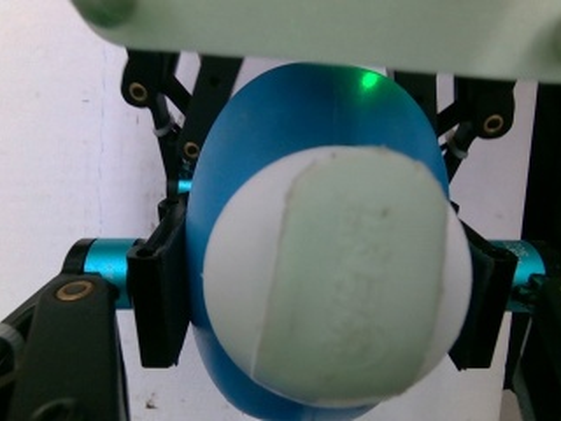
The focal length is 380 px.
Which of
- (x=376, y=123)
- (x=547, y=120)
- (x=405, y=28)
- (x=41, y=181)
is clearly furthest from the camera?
(x=547, y=120)

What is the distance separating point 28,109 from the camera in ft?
0.874

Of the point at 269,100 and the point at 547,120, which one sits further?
the point at 547,120

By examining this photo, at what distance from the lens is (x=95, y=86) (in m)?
0.265

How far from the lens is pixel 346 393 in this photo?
0.208 ft

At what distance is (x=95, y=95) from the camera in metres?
0.266

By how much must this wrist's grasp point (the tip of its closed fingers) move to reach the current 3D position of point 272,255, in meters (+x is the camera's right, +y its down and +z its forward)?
(-0.008, 0.000, -0.052)

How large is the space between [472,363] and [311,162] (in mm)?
62

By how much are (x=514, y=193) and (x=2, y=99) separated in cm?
36.9

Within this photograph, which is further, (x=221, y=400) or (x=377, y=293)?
(x=221, y=400)

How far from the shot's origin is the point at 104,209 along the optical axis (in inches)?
10.65

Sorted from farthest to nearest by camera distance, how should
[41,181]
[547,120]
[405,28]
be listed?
[547,120] → [41,181] → [405,28]

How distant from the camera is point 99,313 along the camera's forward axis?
0.065 metres

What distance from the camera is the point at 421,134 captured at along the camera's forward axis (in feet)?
0.267

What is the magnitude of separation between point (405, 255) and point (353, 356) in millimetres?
19

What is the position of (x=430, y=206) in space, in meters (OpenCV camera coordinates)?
(0.024, -0.001, 0.061)

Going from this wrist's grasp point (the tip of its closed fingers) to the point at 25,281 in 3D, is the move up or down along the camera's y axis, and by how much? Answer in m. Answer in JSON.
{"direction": "down", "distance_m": 0.045}

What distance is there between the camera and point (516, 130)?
265 millimetres

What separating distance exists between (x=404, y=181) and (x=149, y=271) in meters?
0.052

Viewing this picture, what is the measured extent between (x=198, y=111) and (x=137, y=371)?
8.60 inches

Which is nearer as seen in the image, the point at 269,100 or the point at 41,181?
the point at 269,100

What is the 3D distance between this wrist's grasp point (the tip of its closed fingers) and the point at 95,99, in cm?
22.3

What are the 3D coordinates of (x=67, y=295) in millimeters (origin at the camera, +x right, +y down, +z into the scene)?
(-40, 16, 69)

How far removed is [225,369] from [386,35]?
0.239 feet

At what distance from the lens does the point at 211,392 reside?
0.914ft

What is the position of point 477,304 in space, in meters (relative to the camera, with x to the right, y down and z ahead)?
(0.042, 0.020, 0.082)

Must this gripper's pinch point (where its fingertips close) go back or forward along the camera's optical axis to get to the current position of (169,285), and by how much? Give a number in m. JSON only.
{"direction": "back", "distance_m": 0.033}
